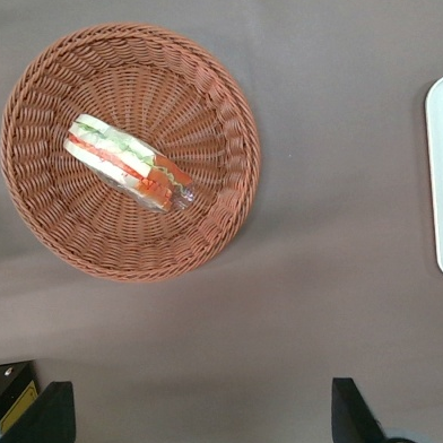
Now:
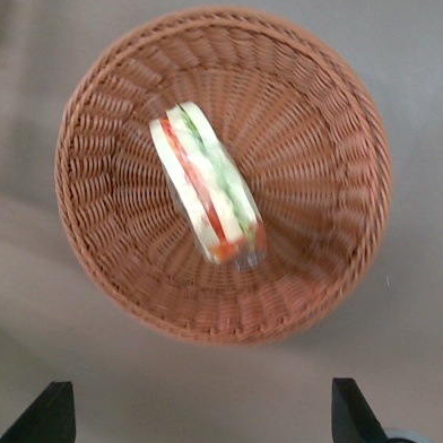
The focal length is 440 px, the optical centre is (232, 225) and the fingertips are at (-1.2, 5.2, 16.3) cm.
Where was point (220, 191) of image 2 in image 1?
[124, 152]
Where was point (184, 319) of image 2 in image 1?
[167, 261]
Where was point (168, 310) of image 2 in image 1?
[153, 262]
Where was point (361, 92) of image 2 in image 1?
[179, 38]
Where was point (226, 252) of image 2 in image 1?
[153, 190]
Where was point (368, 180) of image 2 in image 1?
[223, 93]
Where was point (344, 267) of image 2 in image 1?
[245, 160]
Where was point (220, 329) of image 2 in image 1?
[194, 253]
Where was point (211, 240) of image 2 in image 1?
[133, 182]
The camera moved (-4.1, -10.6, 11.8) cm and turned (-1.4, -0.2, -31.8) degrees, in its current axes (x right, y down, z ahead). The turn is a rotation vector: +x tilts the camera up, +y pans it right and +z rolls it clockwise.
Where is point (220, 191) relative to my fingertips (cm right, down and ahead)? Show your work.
Match in image 1: (124, 152)
Lens distortion: small
Corrected for the turn = (124, 152) rotated by (1.4, 0.2, 31.8) degrees = (183, 96)
Parallax in y = 96 - 191 = -95 px
Pixels from centre = 96 - 225 = -129 px
Depth = (focal length * move down - pixels from centre * move ahead) / parallax = (440 * (-10.6) - (-129) * 11.8) / (-95) = (-4664 - (-1522.2)) / (-95) = -3141.8 / (-95) = 33.1 cm
Right of the camera = (x - centre x) * depth / focal length = (220 - 232) * 33.1 / 440 = -0.9 cm
Down from the camera = (y - centre y) * depth / focal length = (191 - 225) * 33.1 / 440 = -2.6 cm
Offset = (right, down, depth) - fingertips = (-0.9, -2.6, 33.1) - (-1.2, 5.2, 16.3) = (0.3, -7.8, 16.8) cm
Between the fingers? no
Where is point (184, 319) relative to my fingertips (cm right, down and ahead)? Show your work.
Match in image 1: (167, 261)
Lens distortion: small
Corrected for the turn = (167, 261) rotated by (1.4, 0.2, 31.8) degrees = (162, 212)
Parallax in y = 212 - 319 = -107 px
Pixels from centre = 212 - 225 = -13 px
Depth = (focal length * move down - pixels from centre * move ahead) / parallax = (440 * (-10.6) - (-13) * 11.8) / (-107) = (-4664 - (-153.4)) / (-107) = -4510.6 / (-107) = 42.2 cm
Right of the camera = (x - centre x) * depth / focal length = (184 - 232) * 42.2 / 440 = -4.6 cm
Down from the camera = (y - centre y) * depth / focal length = (319 - 225) * 42.2 / 440 = 9.0 cm
Offset = (right, down, depth) - fingertips = (-4.6, 9.0, 42.2) - (-1.2, 5.2, 16.3) = (-3.4, 3.8, 25.9) cm
Between the fingers? no
